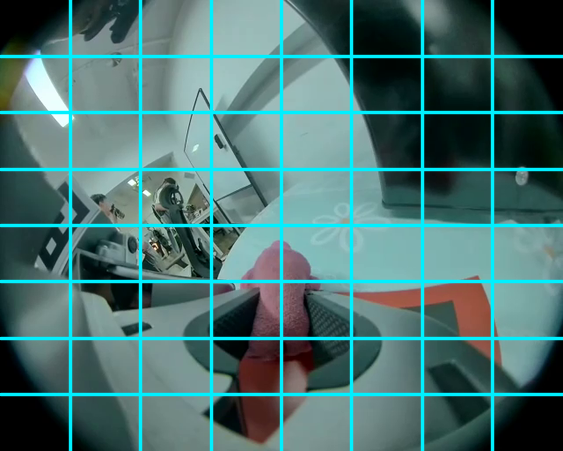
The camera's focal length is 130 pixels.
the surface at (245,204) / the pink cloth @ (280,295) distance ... 194.2cm
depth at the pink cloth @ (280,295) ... 9.2cm
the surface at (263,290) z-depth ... 9.6cm
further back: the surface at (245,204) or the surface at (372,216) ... The surface at (245,204)
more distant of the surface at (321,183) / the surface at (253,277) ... The surface at (321,183)
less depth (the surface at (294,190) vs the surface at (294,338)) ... The surface at (294,338)
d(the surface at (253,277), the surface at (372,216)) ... 23.0cm
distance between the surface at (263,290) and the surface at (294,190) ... 54.2cm
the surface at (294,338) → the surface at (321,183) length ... 50.9cm
